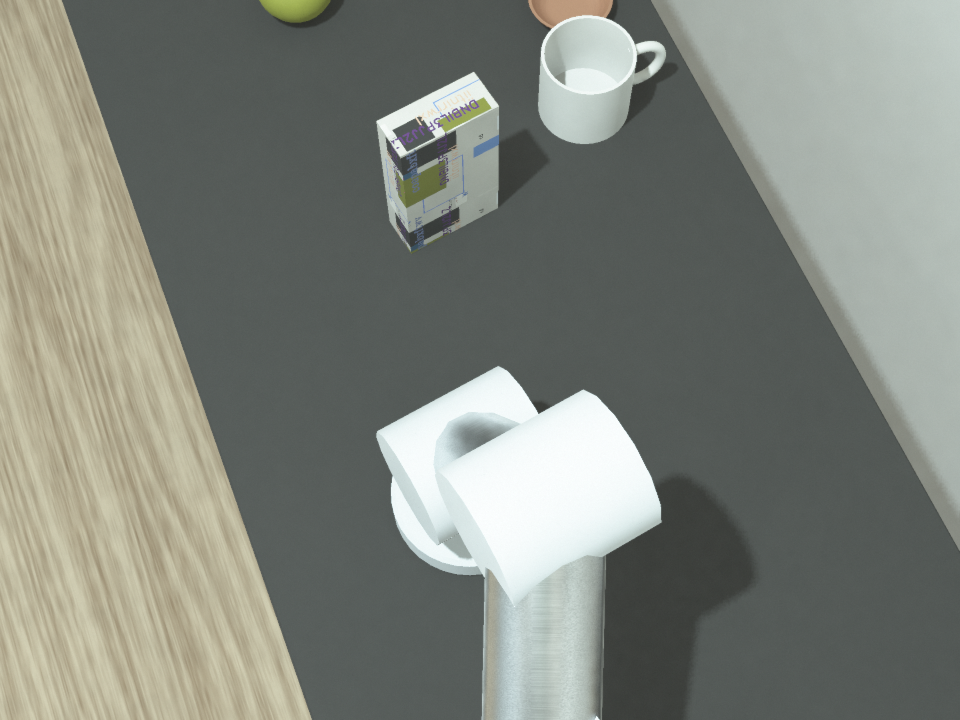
the mug seen at (590, 68) camera range:
1.38 m
excess range of the spot at (218, 18) relative to the spot at (506, 594):
0.54 m
deeper of the spot at (819, 285) and the spot at (396, 170):
the spot at (819, 285)
the box seen at (441, 161) depth estimate:
1.19 m
viewer distance to the spot at (178, 511):
2.07 m
viewer distance to the spot at (578, 115):
1.30 m
depth to the spot at (422, 461):
1.04 m
